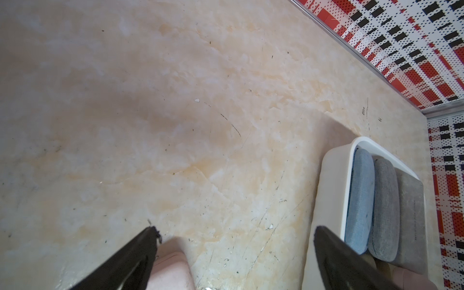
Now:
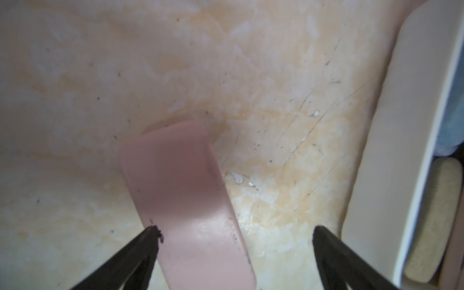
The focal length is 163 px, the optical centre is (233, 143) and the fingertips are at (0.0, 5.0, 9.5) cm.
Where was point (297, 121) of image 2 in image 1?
[257, 235]
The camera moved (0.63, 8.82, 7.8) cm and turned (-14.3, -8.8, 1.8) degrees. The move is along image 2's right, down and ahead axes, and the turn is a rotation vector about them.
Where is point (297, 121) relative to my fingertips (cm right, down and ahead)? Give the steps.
Same point in image 1: (257, 235)
Lens distortion: small, but non-square pixels can throw off triangulation
Depth ≈ 18.4 cm
Right of the camera ≈ 7.2 cm
Down from the camera ≈ -2.3 cm
Offset = (right, down, depth) - fingertips = (7.2, -2.3, 18.4) - (0.0, 5.0, 9.5) = (7.2, -7.3, 8.9) cm
Would the fingertips close on that exact spot? no
